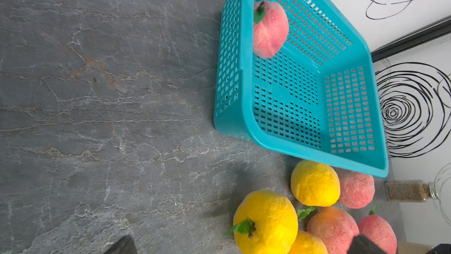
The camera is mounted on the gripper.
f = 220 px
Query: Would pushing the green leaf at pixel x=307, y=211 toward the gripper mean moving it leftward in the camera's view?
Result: yes
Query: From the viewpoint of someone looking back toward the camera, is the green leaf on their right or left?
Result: left
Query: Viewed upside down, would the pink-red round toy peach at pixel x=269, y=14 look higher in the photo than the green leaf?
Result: no
